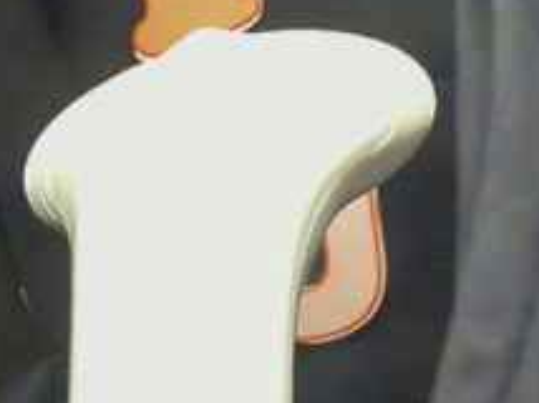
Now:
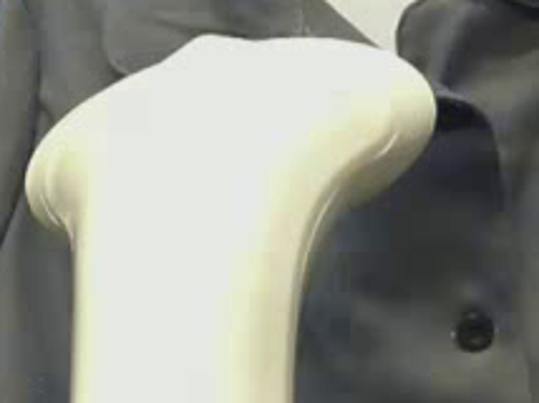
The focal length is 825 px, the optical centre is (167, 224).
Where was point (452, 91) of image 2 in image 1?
out of view
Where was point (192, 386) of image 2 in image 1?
moved
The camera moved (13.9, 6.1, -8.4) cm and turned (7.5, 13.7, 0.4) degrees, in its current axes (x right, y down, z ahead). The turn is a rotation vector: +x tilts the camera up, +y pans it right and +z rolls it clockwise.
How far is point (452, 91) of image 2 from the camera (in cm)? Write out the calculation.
Same point in image 1: out of view, so can't triangulate
Depth by eye ~ 30.4 cm
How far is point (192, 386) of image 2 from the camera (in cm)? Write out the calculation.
Same point in image 1: it moved, so can't triangulate
Depth by eye ~ 12.2 cm
